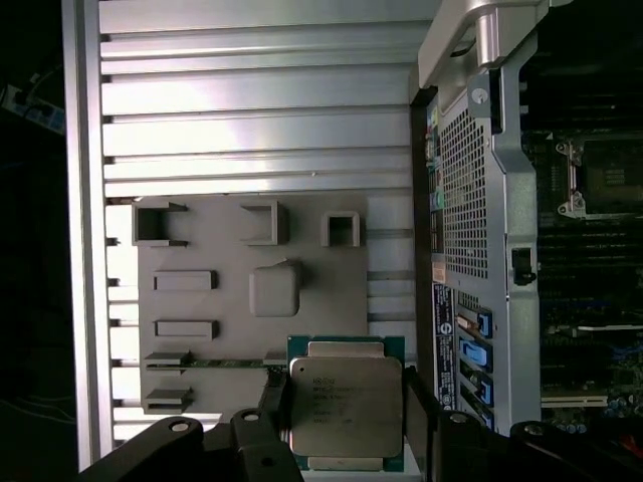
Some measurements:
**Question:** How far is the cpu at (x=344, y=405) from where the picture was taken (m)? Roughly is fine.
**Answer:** About 0.15 meters.

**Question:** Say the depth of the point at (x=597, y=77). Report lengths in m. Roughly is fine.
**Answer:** About 0.35 meters.

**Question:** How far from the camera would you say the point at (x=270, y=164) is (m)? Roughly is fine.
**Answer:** About 0.38 meters.

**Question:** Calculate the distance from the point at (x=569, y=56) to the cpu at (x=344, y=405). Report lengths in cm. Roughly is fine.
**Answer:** About 34 centimeters.

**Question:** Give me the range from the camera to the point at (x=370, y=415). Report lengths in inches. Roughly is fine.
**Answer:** About 6 inches.

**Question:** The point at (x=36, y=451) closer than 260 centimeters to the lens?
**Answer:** Yes.

